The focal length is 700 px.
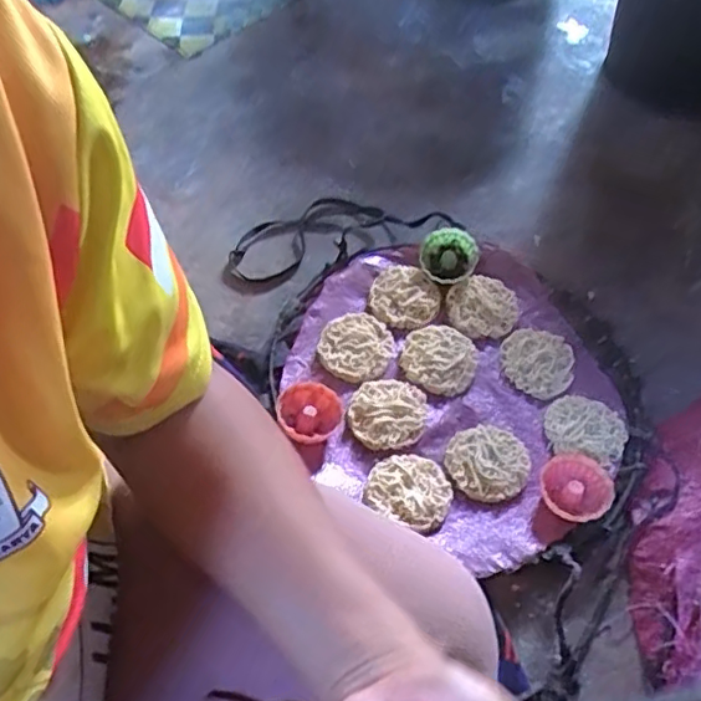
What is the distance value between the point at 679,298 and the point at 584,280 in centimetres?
9.8

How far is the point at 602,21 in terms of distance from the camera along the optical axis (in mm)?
1045

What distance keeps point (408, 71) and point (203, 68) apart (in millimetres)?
301

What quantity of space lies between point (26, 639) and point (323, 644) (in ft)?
0.425

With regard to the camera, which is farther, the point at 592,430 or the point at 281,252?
the point at 281,252

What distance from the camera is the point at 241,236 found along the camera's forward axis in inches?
31.21

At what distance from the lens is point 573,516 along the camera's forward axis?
2.034ft

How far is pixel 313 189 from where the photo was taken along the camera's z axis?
83.6 cm

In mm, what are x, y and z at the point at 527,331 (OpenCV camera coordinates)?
(185, -20, 735)

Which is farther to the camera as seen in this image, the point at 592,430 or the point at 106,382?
the point at 592,430

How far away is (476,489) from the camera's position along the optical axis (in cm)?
63.5

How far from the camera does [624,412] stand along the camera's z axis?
0.684 m

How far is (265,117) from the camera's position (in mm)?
903

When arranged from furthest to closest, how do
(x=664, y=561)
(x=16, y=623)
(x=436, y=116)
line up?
(x=436, y=116), (x=664, y=561), (x=16, y=623)

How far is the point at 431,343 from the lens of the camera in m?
0.721

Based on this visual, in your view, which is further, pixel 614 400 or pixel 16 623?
pixel 614 400

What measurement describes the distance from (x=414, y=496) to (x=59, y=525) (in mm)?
402

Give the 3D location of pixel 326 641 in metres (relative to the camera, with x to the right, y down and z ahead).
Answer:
(-0.011, 0.134, 0.323)

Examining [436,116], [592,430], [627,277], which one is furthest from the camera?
[436,116]

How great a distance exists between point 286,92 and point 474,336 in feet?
1.393

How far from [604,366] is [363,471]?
0.279 metres

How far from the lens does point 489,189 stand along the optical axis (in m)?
0.963

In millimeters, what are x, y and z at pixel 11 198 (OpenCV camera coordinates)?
(-98, -44, 204)
